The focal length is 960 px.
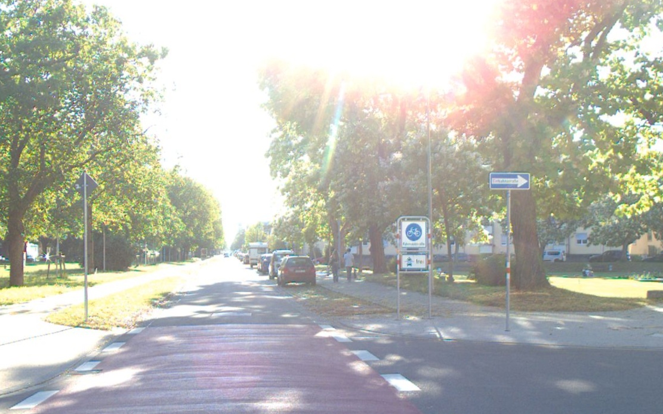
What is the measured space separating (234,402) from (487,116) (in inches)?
705

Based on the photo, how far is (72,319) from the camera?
21290 millimetres

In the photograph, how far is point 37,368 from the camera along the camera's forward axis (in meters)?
13.2

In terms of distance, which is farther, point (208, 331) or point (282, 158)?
point (282, 158)

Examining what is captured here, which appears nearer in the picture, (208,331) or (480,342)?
(480,342)

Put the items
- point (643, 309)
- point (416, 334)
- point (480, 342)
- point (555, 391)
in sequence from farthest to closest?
point (643, 309) > point (416, 334) > point (480, 342) > point (555, 391)

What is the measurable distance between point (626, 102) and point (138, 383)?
18475 millimetres

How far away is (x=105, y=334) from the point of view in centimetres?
1890

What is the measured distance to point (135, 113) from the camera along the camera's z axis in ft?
112

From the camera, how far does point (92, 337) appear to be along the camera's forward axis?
18.2m

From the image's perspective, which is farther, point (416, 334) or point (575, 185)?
point (575, 185)

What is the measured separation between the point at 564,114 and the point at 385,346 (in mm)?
12780

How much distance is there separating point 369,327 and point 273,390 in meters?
9.80

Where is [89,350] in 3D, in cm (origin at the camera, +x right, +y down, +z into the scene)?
(-409, 231, 1603)

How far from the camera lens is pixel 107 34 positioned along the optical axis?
88.3ft

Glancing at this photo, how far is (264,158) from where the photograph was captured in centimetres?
7741

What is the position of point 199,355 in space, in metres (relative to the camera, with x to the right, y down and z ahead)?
(-2.02, 2.17, 14.53)

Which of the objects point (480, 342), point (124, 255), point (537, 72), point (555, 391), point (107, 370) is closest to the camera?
point (555, 391)

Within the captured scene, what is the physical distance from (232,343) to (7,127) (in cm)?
1938

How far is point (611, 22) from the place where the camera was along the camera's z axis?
2794 centimetres

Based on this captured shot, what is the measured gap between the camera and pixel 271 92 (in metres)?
24.5

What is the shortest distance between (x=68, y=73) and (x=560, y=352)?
1782cm

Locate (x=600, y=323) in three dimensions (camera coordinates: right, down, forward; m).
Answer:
(5.40, 2.23, 19.67)
